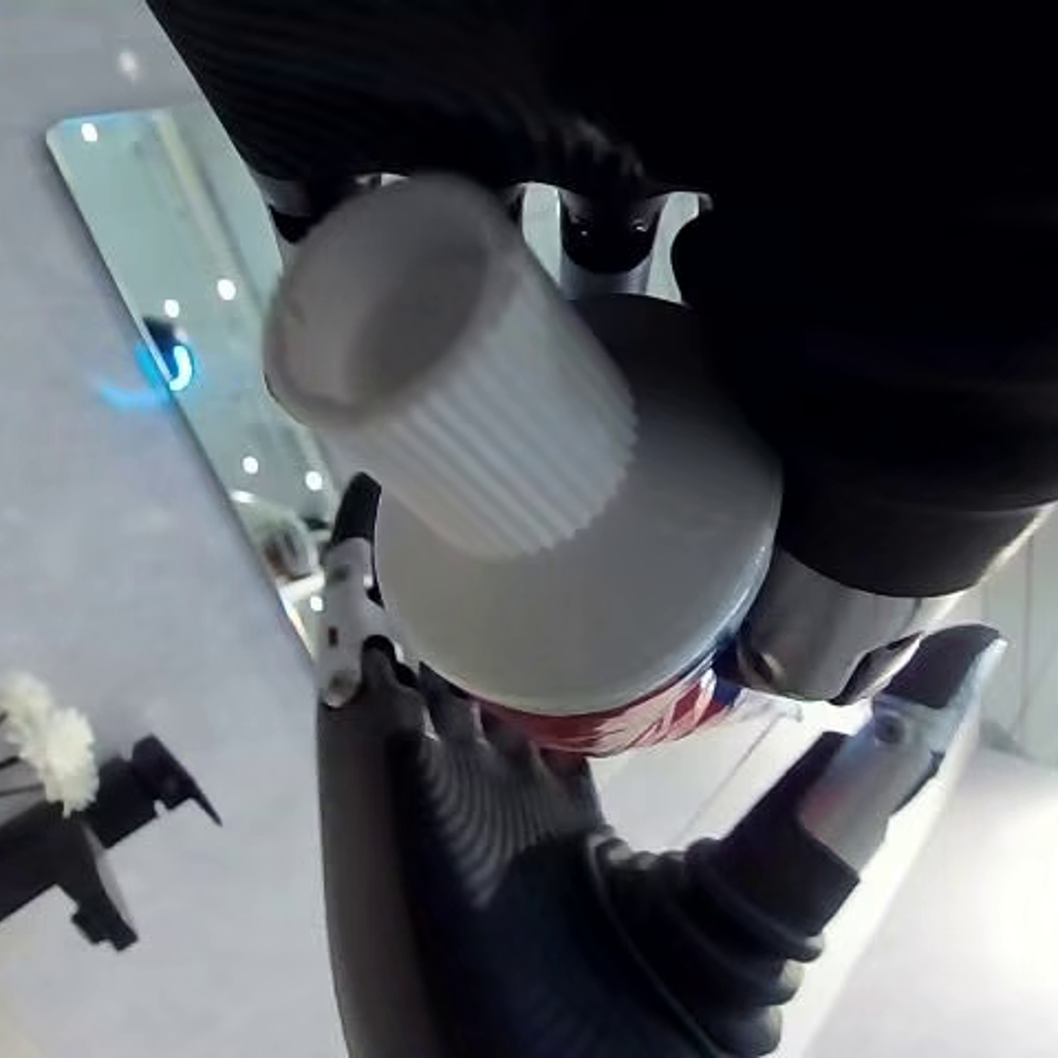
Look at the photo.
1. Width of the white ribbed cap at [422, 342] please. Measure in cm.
It's about 2.7 centimeters across.
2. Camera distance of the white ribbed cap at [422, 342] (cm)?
Maybe 6.4 centimeters.
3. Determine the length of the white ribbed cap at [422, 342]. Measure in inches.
Maybe 1.7 inches.
